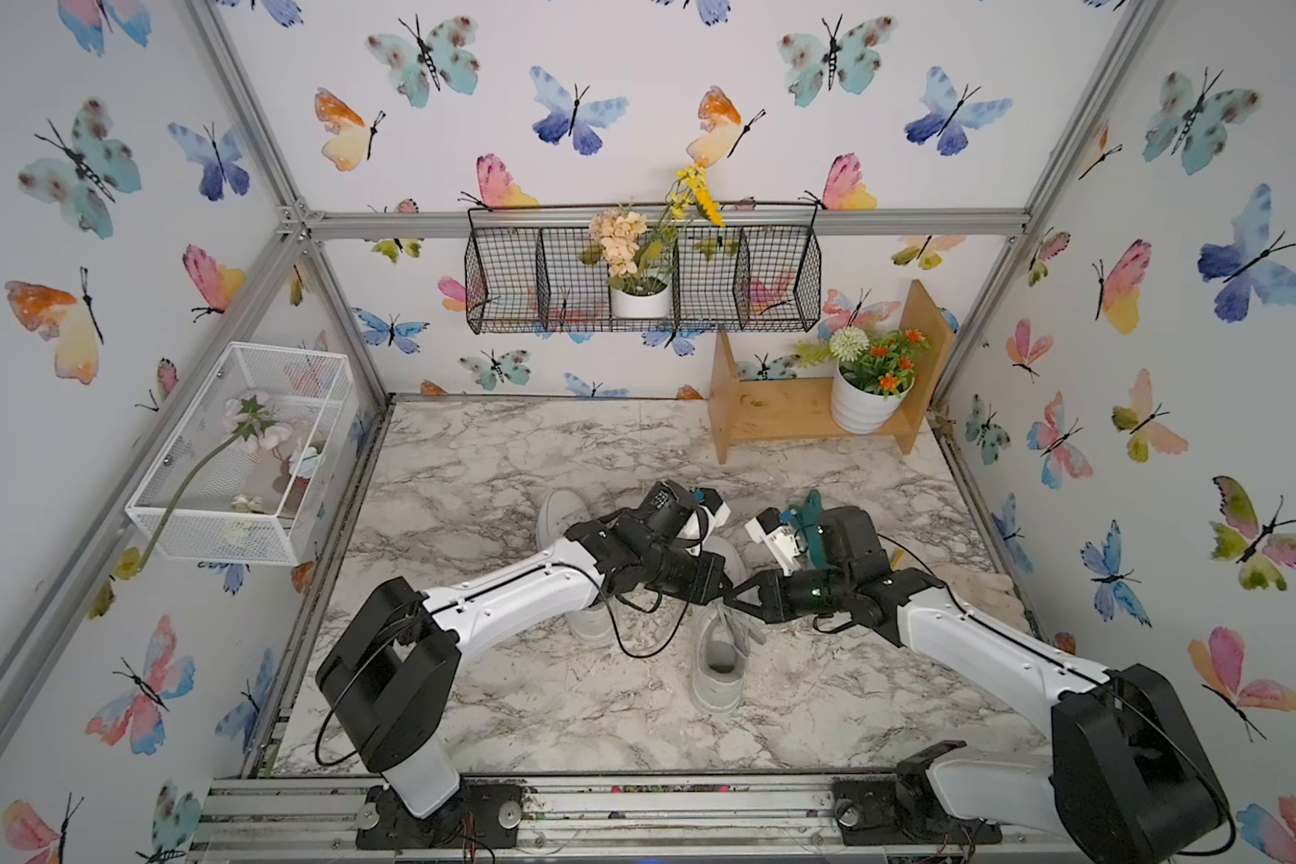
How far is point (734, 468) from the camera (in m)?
1.125
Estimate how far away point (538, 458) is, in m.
1.140
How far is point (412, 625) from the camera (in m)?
0.481
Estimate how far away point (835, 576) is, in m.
0.724
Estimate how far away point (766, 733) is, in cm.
82.2
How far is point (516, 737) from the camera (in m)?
0.818
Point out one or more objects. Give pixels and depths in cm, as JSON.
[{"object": "white pot orange flowers", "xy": [870, 378], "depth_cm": 102.3}, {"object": "white wire mesh basket", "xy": [272, 465], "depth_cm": 74.4}, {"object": "wooden shelf stand", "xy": [767, 410], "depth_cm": 111.5}]
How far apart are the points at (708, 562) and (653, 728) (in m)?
0.284
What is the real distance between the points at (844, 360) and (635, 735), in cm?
69.4
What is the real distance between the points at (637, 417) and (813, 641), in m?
0.540
